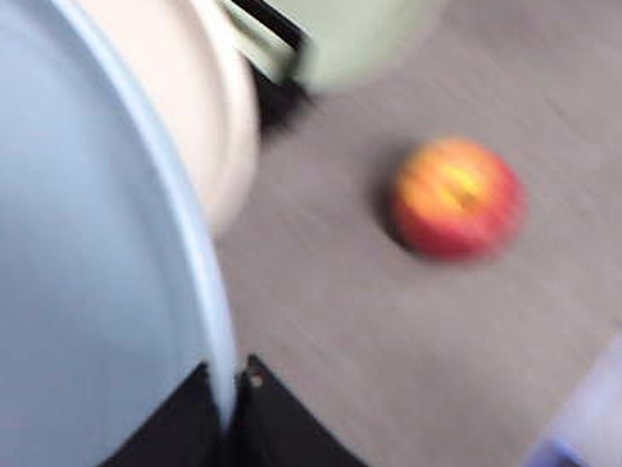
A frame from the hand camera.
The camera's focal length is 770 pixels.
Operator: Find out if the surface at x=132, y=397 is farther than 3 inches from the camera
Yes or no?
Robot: Yes.
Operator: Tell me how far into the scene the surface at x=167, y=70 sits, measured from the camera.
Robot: 16.5 inches.
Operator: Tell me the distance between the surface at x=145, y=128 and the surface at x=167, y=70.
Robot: 12.5 inches.
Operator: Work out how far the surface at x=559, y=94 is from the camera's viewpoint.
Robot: 22.3 inches.
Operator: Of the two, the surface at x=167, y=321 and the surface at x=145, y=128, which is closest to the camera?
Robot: The surface at x=145, y=128.
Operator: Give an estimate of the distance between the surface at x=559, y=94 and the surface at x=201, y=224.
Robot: 19.6 inches.
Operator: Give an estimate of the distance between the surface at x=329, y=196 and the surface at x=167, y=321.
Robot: 15.2 inches.
